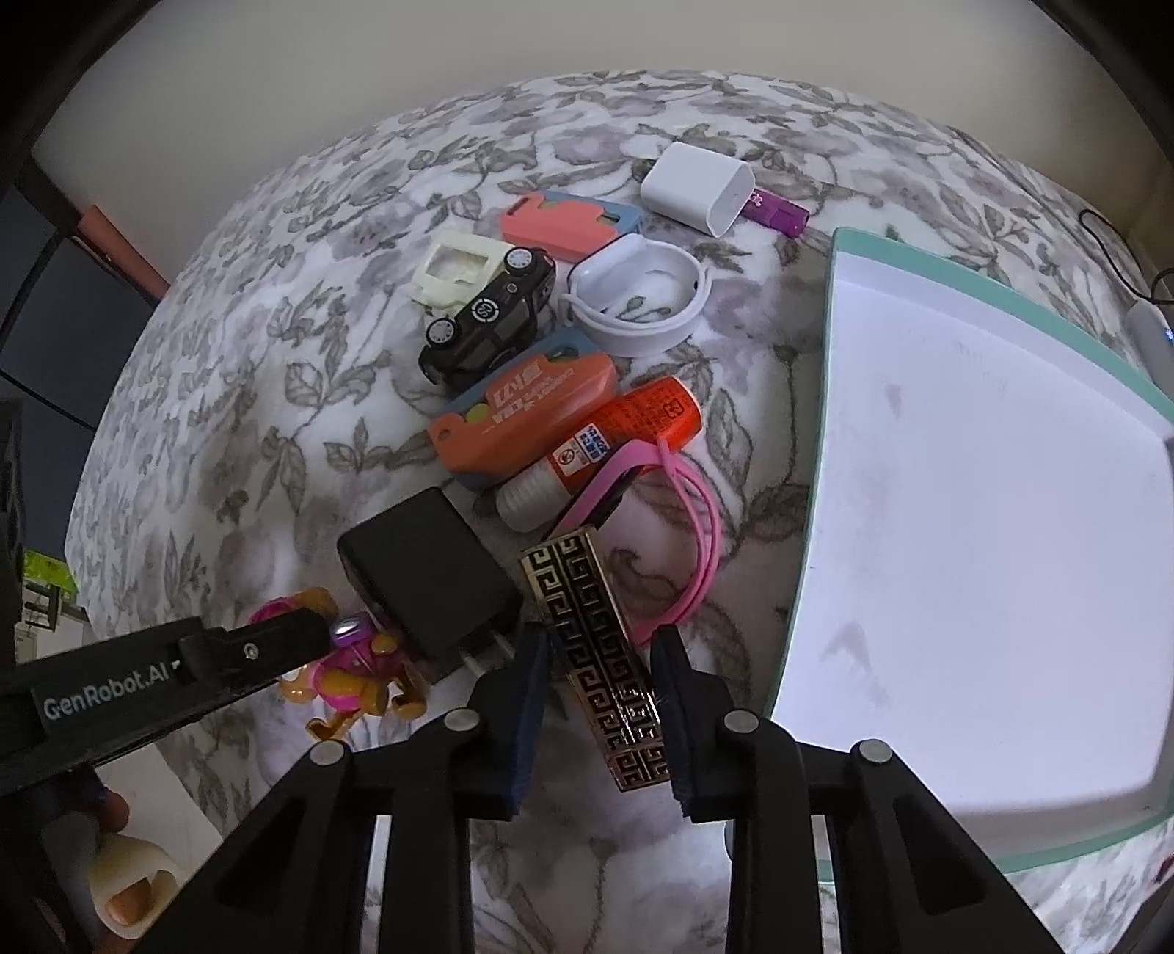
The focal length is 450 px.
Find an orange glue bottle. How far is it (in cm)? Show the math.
Location: (662, 409)
Opposite edges: (496, 506), (694, 398)
Size in pixels = √((694 − 496)² + (506 − 398)²) = 226 px
True size ≈ 7.6 cm
Distance = focal length × true size ÷ size in pixels = 450 × 7.6 ÷ 226 = 15.1 cm
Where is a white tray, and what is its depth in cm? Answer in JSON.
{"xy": [919, 568], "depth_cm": 12.6}
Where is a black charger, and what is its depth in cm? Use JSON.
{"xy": [417, 564], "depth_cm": 12.8}
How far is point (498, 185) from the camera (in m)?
0.233
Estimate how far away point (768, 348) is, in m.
0.164
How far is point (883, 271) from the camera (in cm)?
14.7
